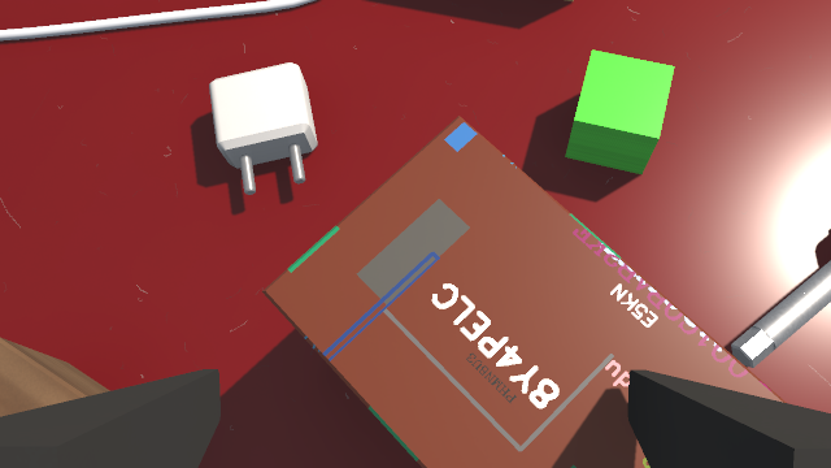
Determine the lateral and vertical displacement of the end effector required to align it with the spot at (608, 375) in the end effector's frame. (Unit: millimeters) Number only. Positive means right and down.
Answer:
(43, -3)
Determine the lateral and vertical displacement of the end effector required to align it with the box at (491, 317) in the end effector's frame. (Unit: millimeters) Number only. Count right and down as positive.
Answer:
(16, -14)
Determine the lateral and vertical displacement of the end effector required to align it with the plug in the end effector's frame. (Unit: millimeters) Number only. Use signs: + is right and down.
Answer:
(-60, -63)
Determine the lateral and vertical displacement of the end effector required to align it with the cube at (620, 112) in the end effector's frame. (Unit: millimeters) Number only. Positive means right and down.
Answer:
(68, -66)
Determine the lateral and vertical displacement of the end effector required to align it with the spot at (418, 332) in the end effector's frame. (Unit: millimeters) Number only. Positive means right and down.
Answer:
(-1, -11)
